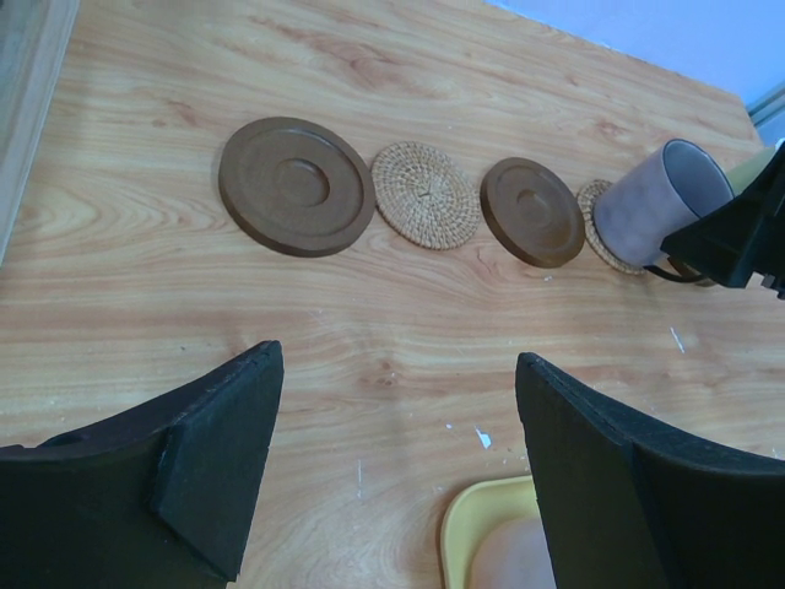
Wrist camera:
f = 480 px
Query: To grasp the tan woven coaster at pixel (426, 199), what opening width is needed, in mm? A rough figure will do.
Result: 99
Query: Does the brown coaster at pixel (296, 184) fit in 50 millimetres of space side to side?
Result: no
